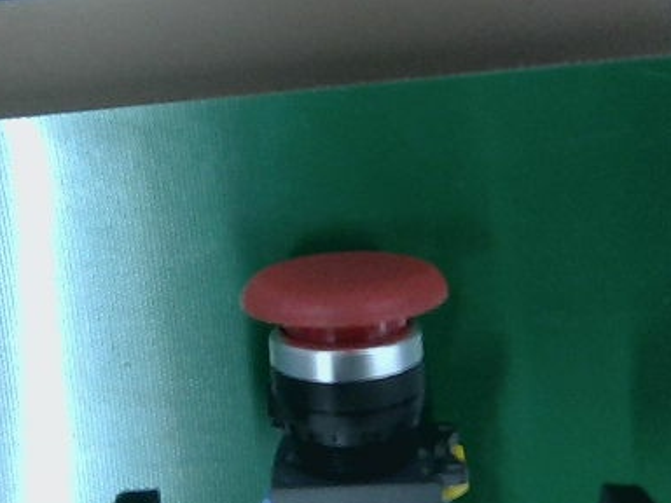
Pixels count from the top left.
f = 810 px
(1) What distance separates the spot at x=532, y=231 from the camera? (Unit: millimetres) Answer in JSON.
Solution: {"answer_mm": 172}
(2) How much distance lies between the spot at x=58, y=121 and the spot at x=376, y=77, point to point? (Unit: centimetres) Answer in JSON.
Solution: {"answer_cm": 10.1}
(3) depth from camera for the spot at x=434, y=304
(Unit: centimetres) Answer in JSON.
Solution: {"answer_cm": 16.2}
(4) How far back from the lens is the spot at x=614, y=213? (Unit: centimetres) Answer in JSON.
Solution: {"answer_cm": 17.1}
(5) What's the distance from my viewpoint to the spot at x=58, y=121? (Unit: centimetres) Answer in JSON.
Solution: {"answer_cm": 17.1}
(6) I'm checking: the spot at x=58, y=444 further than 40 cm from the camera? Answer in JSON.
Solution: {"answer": false}
